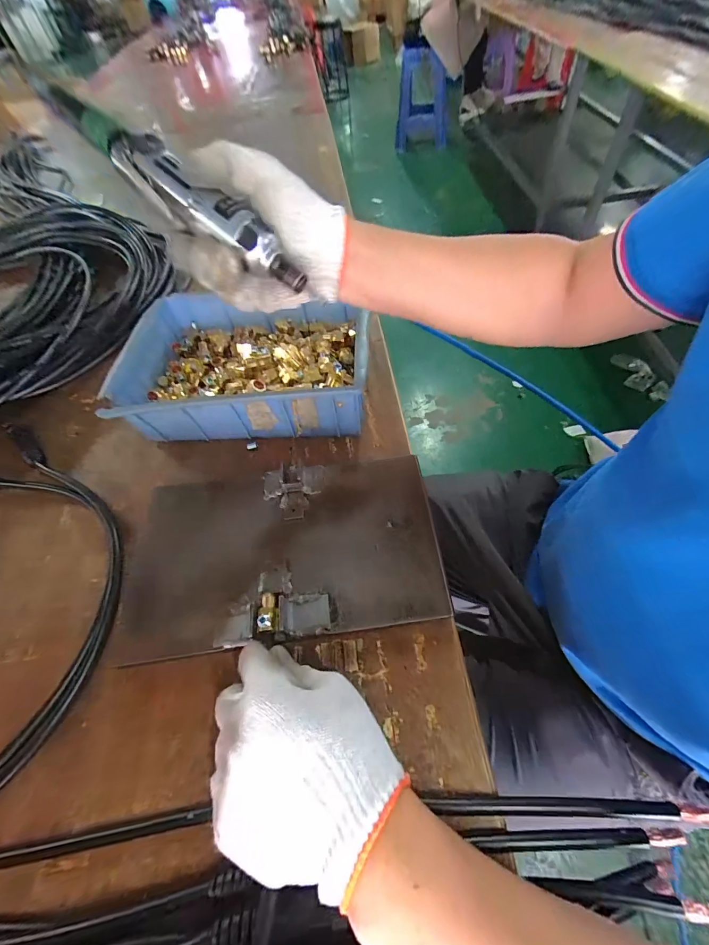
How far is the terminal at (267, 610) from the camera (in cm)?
30.9
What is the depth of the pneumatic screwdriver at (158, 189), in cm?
29.5
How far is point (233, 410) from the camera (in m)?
0.418
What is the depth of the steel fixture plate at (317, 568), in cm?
35.7
